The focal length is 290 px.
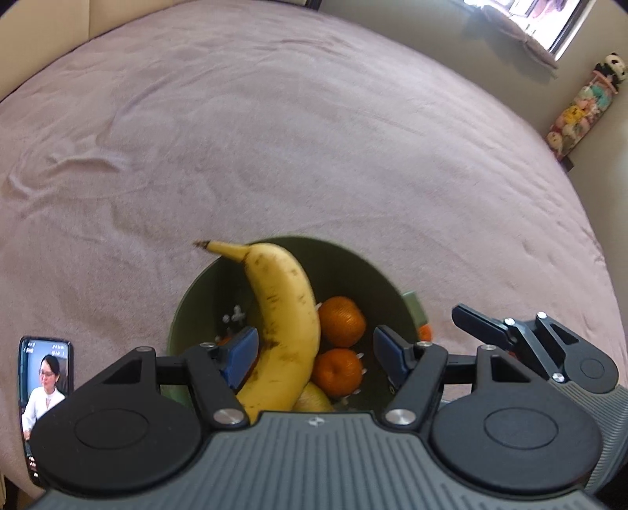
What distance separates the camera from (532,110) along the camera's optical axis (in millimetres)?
1647

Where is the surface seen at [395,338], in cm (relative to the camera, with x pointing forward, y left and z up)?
(11.8, -3.4, -3.2)

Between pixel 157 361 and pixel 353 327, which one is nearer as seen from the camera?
pixel 157 361

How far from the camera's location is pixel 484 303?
1.228 ft

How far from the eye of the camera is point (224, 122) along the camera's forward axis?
0.412 meters

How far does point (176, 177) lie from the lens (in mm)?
330

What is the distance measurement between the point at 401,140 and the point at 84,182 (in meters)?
0.552

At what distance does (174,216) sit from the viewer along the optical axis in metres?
0.303

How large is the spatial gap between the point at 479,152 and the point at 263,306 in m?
0.715

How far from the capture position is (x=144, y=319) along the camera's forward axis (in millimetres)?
239

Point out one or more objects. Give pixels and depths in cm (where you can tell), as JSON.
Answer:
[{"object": "phone", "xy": [44, 377]}, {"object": "green colander", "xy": [351, 257], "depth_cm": 25.0}, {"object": "banana", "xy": [282, 314], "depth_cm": 19.5}]

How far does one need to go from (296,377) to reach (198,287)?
0.308 feet

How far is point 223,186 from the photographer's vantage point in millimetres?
345

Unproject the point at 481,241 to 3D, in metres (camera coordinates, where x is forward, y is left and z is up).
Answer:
(0.443, -0.281, 0.036)

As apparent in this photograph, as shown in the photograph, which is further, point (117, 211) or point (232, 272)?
point (117, 211)

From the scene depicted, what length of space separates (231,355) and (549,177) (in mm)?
1218

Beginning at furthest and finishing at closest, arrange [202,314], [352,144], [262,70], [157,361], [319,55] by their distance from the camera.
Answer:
1. [319,55]
2. [262,70]
3. [352,144]
4. [202,314]
5. [157,361]

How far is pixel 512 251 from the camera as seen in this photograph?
46.3cm
